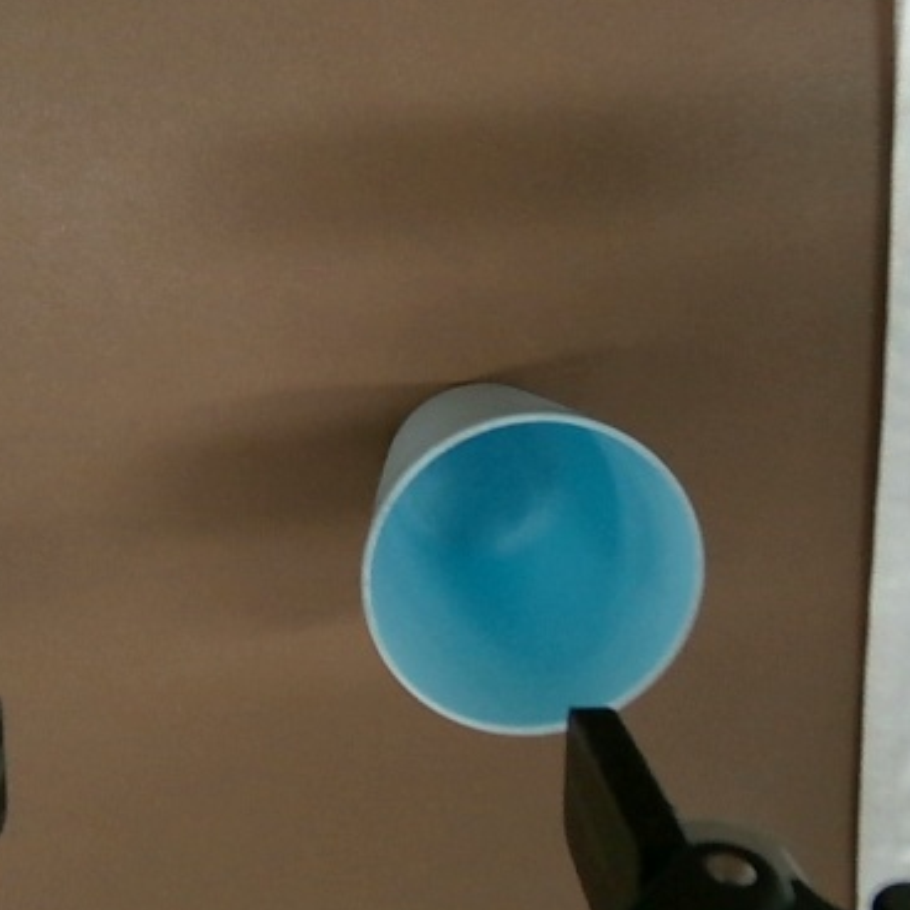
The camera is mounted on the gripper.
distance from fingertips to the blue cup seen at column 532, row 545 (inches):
6
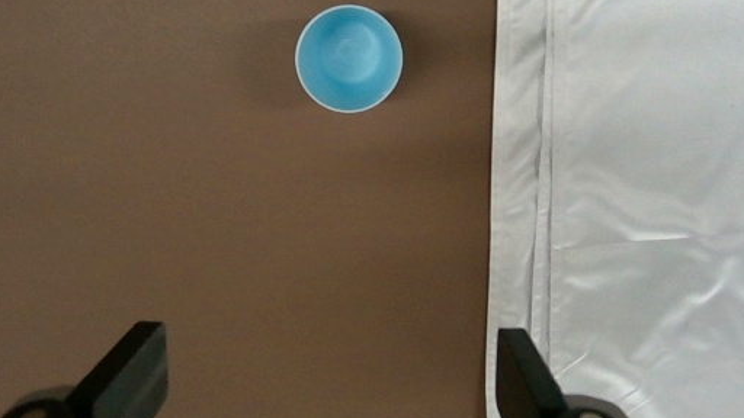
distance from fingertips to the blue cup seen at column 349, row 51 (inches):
13
